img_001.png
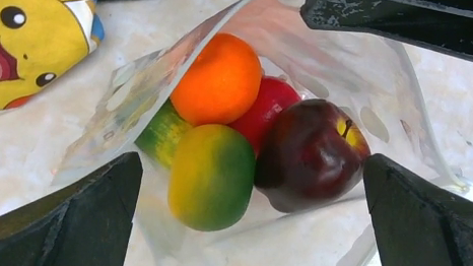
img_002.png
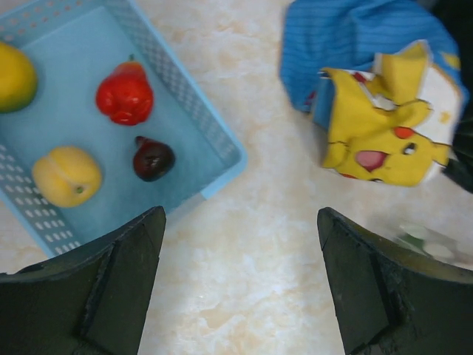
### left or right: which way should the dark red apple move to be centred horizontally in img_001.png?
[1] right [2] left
2

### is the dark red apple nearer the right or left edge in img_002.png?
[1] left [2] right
1

